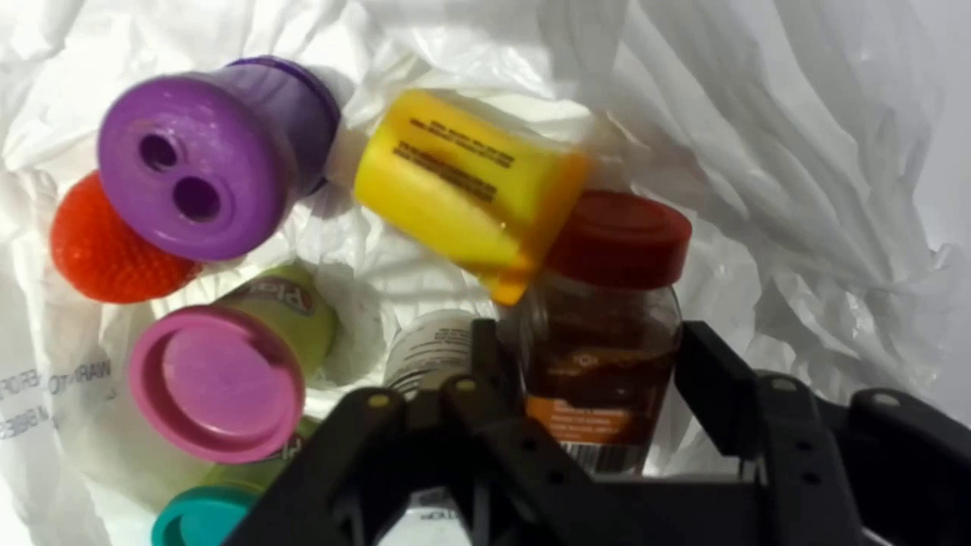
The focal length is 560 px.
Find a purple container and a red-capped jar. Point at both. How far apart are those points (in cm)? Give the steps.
Purple container: pixel (217, 137), depth ≈ 12.5 cm
Red-capped jar: pixel (601, 313), depth ≈ 15.1 cm
Difference across the image ≈ 10.0 cm
Depth difference = 15.1 - 12.5 = 2.6 cm
Straight-line distance = √(difference across the image² + depth difference²) = √(10.0² + 2.6²) = 10.3 cm
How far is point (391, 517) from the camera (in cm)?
11.5
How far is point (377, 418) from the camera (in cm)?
10.9
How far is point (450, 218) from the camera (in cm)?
14.2
